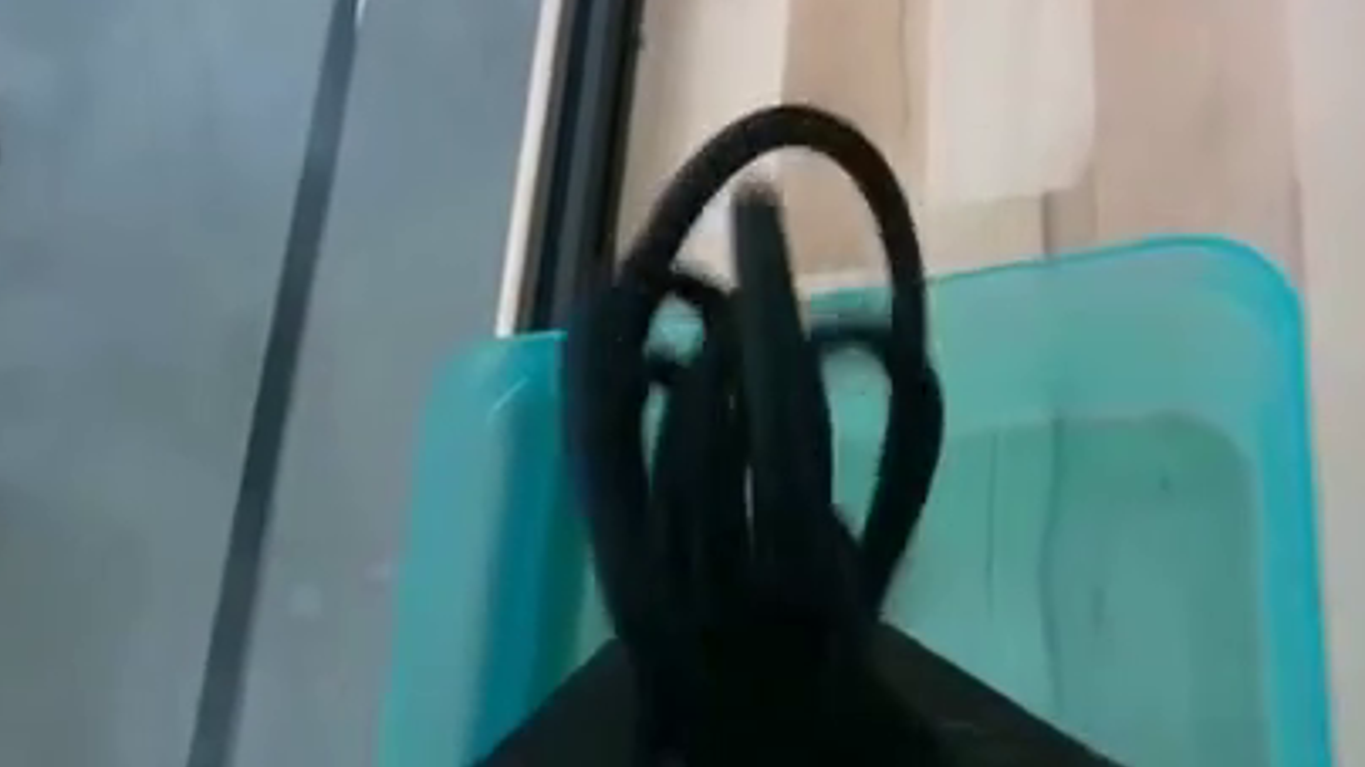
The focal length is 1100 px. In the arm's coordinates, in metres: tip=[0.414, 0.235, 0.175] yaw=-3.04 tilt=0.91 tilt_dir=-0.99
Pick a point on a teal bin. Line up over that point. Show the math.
Teal bin: pixel (1109, 565)
Where the gripper would land: (759, 664)
Offset right in the picture ≈ 0.015 m
Offset up in the picture ≈ 0.052 m
Picture right, in the arm's axes = (cos(yaw), sin(yaw)) = (cos(-3.04), sin(-3.04)) = (-0.995, -0.101)
Picture up, in the arm's axes = (-sin(yaw), cos(yaw)) = (0.101, -0.995)
Move = offset right × picture right + offset up × picture up = 0.015 × (-0.995, -0.101) + 0.052 × (0.101, -0.995) = (-0.010, -0.053) m
Target = tip + move = (0.414, 0.235) + (-0.010, -0.053) = (0.404, 0.182) m
Distance to move = √((-0.010)² + (-0.053)²) = 0.054 m
Lined up before moving (within 0.02 m)? 0.054 ≥ 0.02, so no
